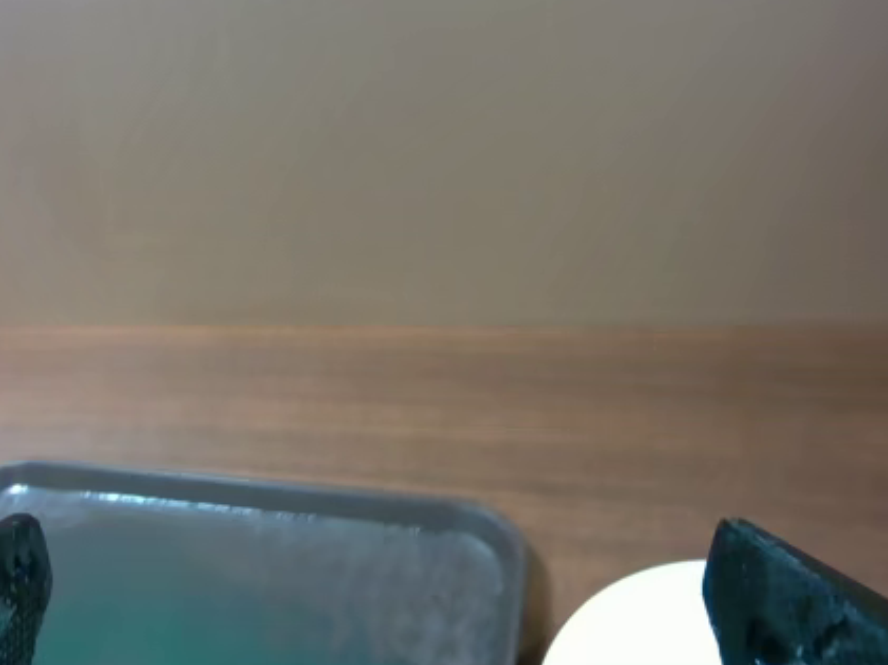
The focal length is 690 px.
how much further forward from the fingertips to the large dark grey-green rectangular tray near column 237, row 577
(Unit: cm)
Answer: About 21.8 cm.
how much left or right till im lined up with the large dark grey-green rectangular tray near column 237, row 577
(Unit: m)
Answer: Left by 0.082 m.
